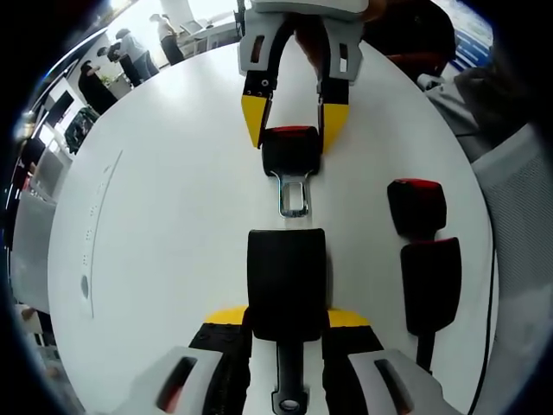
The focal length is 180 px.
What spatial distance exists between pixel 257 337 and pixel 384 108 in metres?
0.288

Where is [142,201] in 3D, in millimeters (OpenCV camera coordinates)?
(-175, -23, 175)

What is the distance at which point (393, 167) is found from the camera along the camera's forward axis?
0.520 feet

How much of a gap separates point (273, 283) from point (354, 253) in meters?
0.071

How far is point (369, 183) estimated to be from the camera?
0.508ft

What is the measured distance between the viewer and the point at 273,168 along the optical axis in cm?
14.8

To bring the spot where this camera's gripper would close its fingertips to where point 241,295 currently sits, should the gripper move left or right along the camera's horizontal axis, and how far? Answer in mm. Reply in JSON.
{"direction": "left", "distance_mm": 38}

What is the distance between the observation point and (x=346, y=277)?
13.2 cm

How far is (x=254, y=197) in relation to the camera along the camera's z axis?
160 millimetres

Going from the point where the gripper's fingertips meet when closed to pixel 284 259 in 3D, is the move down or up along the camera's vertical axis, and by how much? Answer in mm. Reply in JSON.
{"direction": "up", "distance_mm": 35}

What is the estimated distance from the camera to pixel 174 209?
0.541 feet

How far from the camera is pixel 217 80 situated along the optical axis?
24.5cm

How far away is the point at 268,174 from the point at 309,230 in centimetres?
6.8

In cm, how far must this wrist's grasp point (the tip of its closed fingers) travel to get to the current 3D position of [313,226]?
6.5

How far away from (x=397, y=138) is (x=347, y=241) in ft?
0.467

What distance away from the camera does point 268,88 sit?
0.116m

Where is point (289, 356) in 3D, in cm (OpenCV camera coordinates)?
(0.3, 9.9, 10.6)

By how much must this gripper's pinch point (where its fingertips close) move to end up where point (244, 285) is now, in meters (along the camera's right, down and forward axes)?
(-0.035, -0.006, 0.021)

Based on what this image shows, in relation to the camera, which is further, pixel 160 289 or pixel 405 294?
pixel 160 289

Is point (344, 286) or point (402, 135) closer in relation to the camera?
point (344, 286)

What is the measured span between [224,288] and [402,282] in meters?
0.149

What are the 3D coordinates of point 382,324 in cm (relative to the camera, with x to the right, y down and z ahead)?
(8.0, 8.5, 11.7)

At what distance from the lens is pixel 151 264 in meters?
0.149

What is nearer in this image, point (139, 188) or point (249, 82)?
point (249, 82)

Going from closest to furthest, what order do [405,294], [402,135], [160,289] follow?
[405,294] < [160,289] < [402,135]

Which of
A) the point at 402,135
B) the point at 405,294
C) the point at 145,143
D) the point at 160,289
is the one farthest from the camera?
the point at 145,143

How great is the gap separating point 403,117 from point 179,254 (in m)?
0.316
